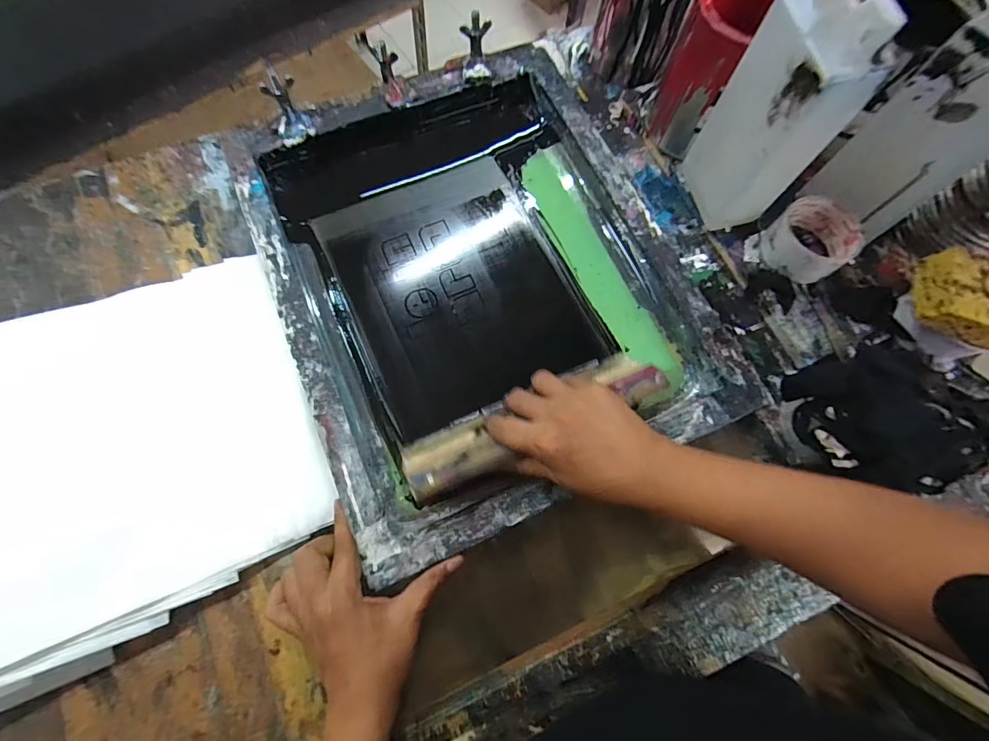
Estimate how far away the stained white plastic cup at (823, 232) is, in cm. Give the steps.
Opposite edges: (773, 270), (841, 208)
Actual span ≈ 10.0 cm
Span in pixels = √((841 − 773)² + (270 − 208)²) = 92 px
Focal length ≈ 440 px
Depth = focal length × actual span / span in pixels = 440 × 10.0 / 92 = 47.8 cm
